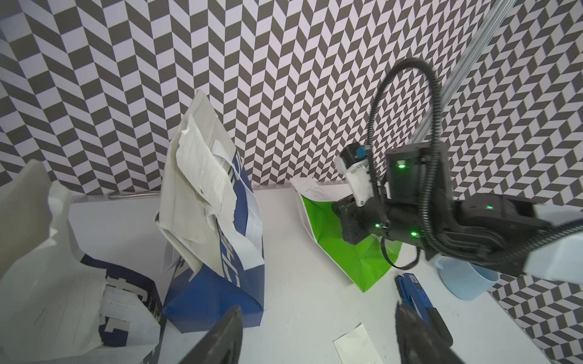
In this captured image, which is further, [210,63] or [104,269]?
[210,63]

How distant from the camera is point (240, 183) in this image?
0.967ft

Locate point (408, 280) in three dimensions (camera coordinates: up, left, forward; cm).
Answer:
(-17.8, -22.1, 46.0)

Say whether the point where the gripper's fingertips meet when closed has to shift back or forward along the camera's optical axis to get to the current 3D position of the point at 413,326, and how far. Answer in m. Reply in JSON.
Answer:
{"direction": "back", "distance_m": 0.017}

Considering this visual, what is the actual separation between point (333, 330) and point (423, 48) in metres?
0.65

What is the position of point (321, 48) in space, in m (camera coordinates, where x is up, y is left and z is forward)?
(0.280, -0.024, 0.415)

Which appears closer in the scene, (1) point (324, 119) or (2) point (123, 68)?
(2) point (123, 68)

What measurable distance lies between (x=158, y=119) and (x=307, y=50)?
31.1cm

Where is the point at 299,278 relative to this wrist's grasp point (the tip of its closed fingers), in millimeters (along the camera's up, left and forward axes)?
(-110, 20, 326)

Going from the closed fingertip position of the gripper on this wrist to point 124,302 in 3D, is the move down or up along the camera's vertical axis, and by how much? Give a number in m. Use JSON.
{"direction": "down", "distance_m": 0.039}

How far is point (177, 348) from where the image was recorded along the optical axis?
285 millimetres

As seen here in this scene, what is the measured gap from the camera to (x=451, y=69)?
61.5 cm

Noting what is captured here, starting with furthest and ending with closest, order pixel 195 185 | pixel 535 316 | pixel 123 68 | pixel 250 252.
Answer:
1. pixel 535 316
2. pixel 123 68
3. pixel 250 252
4. pixel 195 185

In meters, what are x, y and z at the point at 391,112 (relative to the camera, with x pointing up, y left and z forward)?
(0.239, -0.251, 0.624)

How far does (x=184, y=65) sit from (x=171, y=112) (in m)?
0.09

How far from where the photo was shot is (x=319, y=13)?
0.37 m

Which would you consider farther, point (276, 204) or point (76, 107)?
point (276, 204)

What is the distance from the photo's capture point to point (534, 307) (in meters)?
0.52

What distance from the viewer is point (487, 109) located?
0.58 metres

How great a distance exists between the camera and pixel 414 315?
0.08m

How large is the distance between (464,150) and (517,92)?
0.566ft

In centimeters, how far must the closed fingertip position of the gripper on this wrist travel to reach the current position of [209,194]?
15.7

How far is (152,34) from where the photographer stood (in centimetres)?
30.6

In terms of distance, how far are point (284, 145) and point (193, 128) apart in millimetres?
345

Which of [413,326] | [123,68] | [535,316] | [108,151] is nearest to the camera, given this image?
[413,326]

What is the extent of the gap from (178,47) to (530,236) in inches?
19.99

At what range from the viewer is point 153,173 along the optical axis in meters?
0.44
